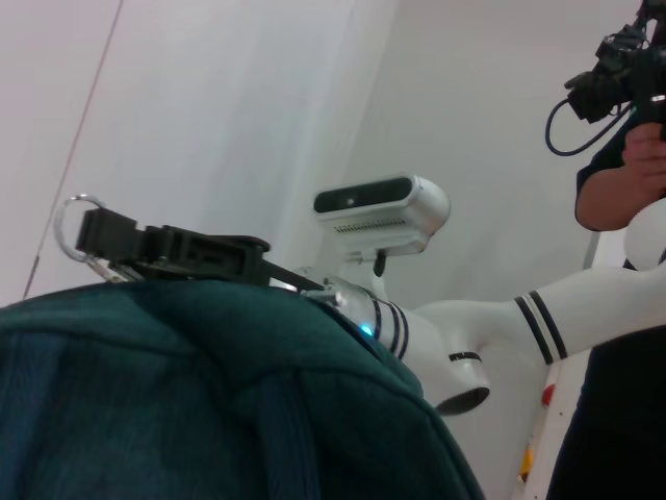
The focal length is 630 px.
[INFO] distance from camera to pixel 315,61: 46.9 in
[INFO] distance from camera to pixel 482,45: 61.2 in
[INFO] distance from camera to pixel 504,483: 57.6 in
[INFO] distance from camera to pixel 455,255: 60.2 in
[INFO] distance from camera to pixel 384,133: 62.5 in
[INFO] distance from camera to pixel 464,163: 60.7 in
